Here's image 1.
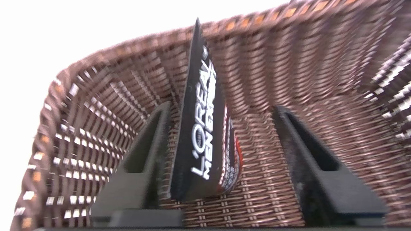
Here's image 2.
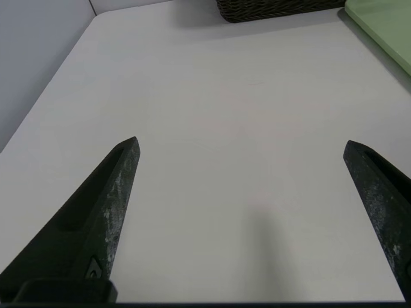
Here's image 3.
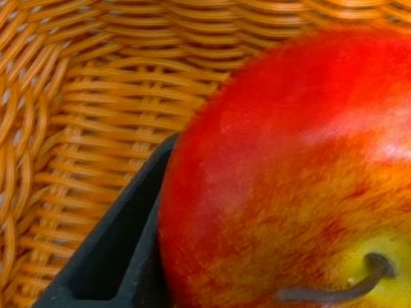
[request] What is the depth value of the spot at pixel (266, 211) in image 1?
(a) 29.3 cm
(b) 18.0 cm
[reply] (b) 18.0 cm
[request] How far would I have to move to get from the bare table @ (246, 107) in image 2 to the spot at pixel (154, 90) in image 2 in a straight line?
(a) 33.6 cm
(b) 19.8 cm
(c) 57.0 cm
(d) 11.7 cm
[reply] (d) 11.7 cm
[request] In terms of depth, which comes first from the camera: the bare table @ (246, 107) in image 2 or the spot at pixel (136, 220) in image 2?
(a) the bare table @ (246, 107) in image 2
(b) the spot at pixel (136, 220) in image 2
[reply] (b) the spot at pixel (136, 220) in image 2
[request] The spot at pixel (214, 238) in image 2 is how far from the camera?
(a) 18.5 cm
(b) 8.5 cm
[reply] (a) 18.5 cm
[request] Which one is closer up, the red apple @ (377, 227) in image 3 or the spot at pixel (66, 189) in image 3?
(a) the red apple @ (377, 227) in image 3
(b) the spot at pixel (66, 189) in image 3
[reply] (a) the red apple @ (377, 227) in image 3
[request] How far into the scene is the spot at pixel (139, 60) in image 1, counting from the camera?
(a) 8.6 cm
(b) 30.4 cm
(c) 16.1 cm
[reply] (c) 16.1 cm
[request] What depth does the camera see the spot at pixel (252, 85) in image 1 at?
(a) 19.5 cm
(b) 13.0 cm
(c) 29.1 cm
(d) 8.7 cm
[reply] (a) 19.5 cm
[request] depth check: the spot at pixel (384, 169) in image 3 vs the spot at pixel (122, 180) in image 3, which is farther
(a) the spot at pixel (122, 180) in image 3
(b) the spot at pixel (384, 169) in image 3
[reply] (a) the spot at pixel (122, 180) in image 3
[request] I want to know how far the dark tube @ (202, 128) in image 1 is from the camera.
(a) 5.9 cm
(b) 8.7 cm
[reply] (b) 8.7 cm
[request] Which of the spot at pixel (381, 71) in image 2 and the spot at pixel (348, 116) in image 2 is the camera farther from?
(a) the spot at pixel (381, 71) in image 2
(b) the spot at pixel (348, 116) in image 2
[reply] (a) the spot at pixel (381, 71) in image 2
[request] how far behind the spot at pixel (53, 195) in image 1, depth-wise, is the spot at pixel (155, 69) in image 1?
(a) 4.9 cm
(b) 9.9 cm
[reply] (a) 4.9 cm
